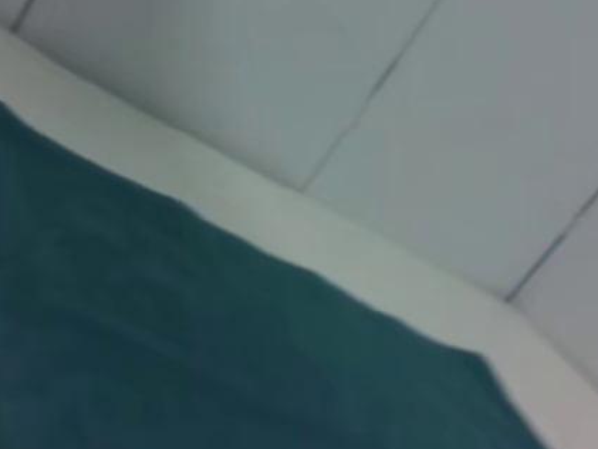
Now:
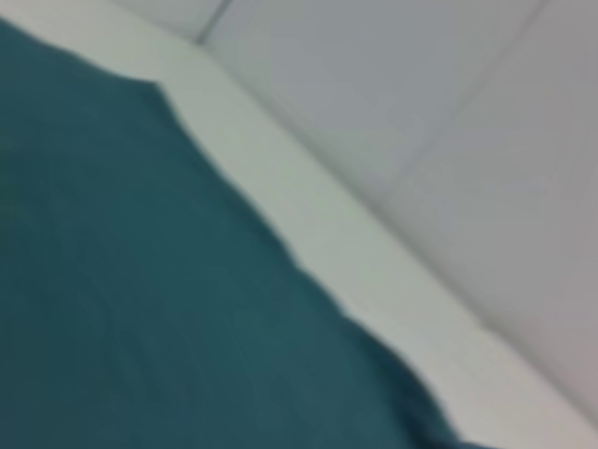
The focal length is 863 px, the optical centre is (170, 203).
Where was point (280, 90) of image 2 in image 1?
out of view
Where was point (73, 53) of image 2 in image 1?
[399, 321]
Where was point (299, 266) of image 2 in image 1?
out of view
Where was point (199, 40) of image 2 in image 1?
[508, 298]
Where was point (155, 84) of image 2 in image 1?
[479, 355]
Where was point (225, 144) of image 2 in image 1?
[554, 425]
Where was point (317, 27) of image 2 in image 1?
out of view
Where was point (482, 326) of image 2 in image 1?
out of view
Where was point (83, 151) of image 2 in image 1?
[423, 435]
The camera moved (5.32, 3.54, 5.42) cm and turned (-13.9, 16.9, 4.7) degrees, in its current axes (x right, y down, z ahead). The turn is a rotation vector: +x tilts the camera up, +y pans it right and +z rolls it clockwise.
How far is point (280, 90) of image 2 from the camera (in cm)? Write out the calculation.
Match in image 1: out of view, so can't triangulate
Depth ~ 114.6 cm
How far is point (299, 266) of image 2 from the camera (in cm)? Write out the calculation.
Match in image 1: out of view, so can't triangulate
Depth ~ 64.4 cm
